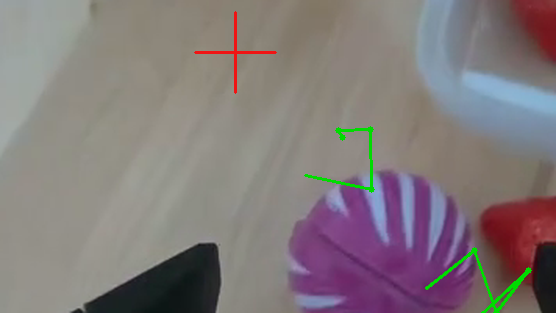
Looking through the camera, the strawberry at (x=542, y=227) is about 5.8 inches away.
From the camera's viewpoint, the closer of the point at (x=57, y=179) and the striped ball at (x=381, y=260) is the striped ball at (x=381, y=260).
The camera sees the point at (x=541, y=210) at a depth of 6.0 inches.
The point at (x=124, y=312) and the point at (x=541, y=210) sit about 5.2 inches from each other.
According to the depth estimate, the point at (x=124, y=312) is 2.9 inches from the camera.
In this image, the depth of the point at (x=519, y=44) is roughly 7.5 inches.
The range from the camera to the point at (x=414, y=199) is 5.4 inches.
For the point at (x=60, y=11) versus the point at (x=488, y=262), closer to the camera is the point at (x=488, y=262).
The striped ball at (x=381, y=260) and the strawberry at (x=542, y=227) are 2.2 inches apart.
